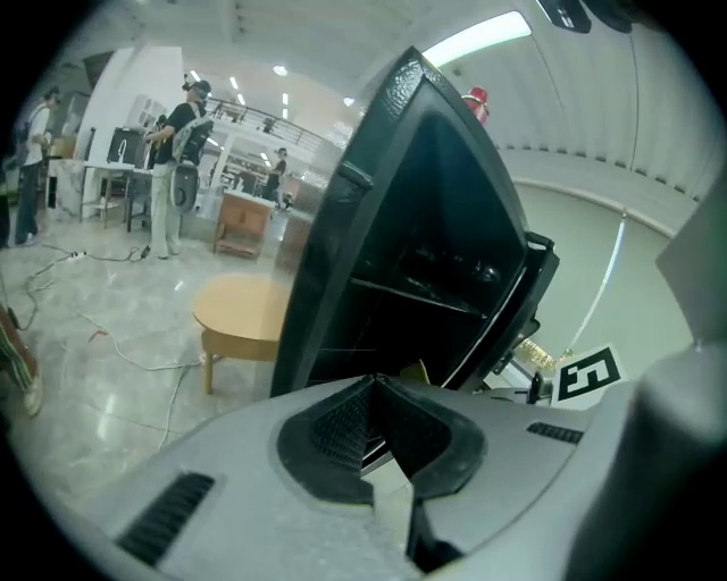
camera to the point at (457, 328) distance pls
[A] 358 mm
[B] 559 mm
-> A
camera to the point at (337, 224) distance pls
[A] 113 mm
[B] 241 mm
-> A
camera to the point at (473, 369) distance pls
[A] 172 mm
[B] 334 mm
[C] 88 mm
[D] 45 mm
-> B
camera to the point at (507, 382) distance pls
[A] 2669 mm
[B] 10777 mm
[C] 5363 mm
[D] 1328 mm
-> D
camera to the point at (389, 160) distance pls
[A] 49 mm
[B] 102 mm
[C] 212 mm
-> B
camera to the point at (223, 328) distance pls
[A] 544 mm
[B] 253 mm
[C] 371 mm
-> A
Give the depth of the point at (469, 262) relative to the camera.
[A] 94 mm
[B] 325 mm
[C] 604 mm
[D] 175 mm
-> B
